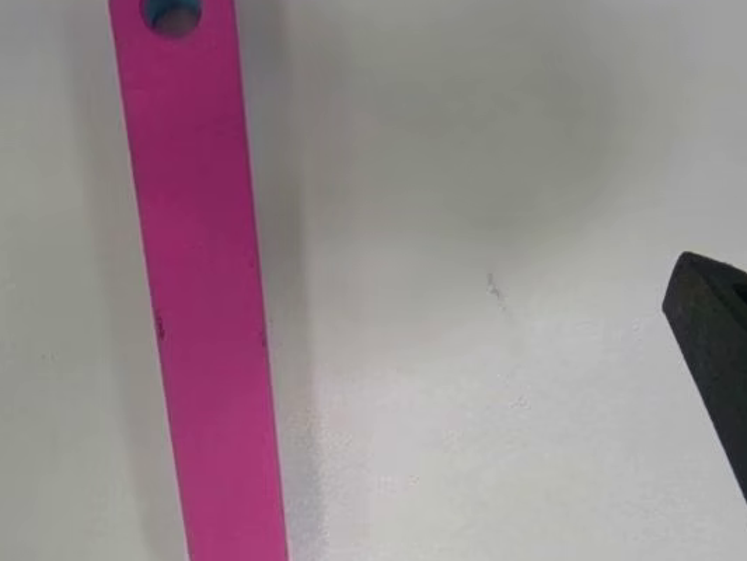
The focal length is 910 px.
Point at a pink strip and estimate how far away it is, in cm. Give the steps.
Location: (201, 288)
Edge pixels: (149, 292), (261, 278)
Apparent span = sqrt((261 - 149)^2 + (292 - 278)^2) = 113 px
Physical span ≈ 2.0 cm
Depth = focal length * physical span / apparent span = 910 * 2.0 / 113 = 16.1 cm
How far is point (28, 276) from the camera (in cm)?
16.9
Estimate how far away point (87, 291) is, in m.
0.170
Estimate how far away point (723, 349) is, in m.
0.108
